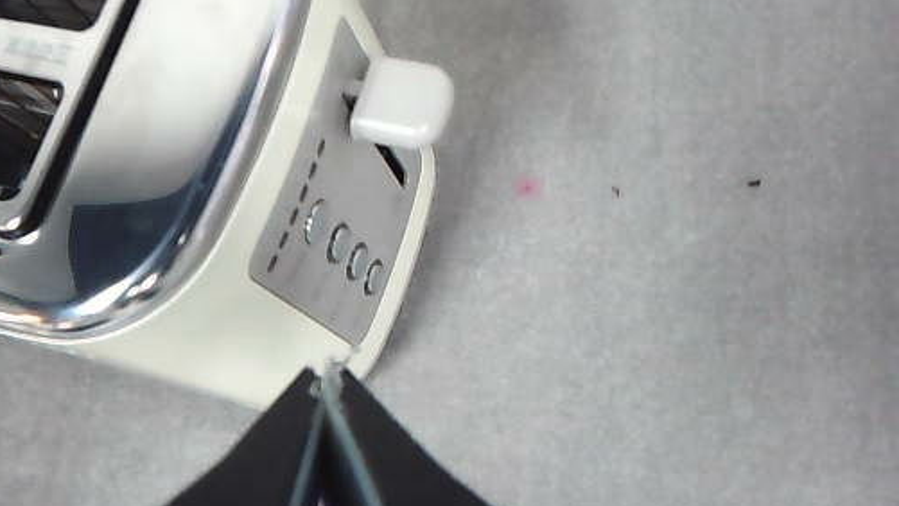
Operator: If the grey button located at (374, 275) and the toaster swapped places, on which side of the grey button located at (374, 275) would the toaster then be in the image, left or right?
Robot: right
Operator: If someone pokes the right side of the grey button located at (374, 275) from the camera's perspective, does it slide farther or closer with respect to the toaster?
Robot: closer
